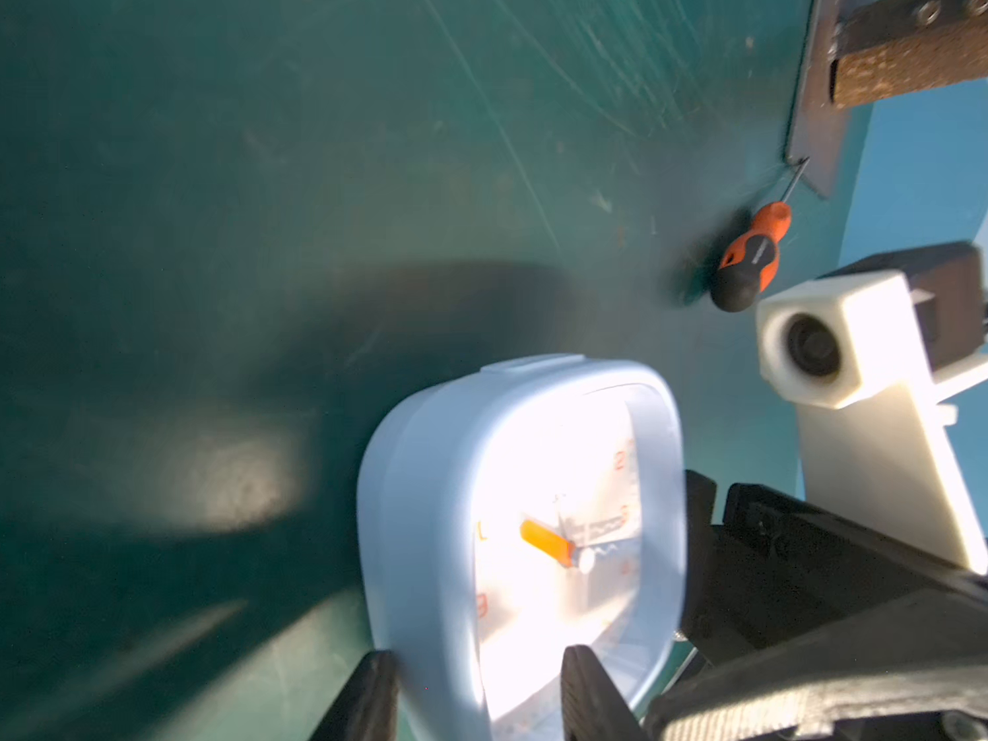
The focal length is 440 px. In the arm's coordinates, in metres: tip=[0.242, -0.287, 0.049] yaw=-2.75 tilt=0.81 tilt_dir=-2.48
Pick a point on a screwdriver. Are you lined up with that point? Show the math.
Screwdriver: at (749, 265)
Where the gripper would land if lowered straight down: (387, 571)
Gap right in the image ≈ 0.199 m
Gap up in the image ≈ 0.074 m
Image right, in the arm's axes = (cos(yaw), sin(yaw)) = (cos(-2.75), sin(-2.75)) = (-0.924, -0.382)
Image up, in the arm's axes = (-sin(yaw), cos(yaw)) = (0.382, -0.924)
Move = gap right × image right + gap up × image up = 0.199 × (-0.924, -0.382) + 0.074 × (0.382, -0.924) = (-0.156, -0.144) m
New position = tip + move = (0.242, -0.287) + (-0.156, -0.144) = (0.086, -0.431) m
Length of the move = √((-0.156)² + (-0.144)²) = 0.212 m
Lined up (within 0.02 m)? 0.212 ≥ 0.02, so no
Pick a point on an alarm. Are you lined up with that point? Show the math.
Alarm: at (467, 447)
Where the gripper would land if lowered straight down: (387, 571)
Gap right in the image ≈ -0.004 m
Gap up in the image ≈ 0.044 m
Image right, in the arm's axes = (cos(yaw), sin(yaw)) = (cos(-2.75), sin(-2.75)) = (-0.924, -0.382)
Image up, in the arm's axes = (-sin(yaw), cos(yaw)) = (0.382, -0.924)
Move = gap right × image right + gap up × image up = -0.004 × (-0.924, -0.382) + 0.044 × (0.382, -0.924) = (0.021, -0.039) m
New position = tip + move = (0.242, -0.287) + (0.021, -0.039) = (0.263, -0.326) m
Length of the move = √(0.021² + (-0.039)²) = 0.044 m
Lined up (within 0.02 m)? 0.044 ≥ 0.02, so no
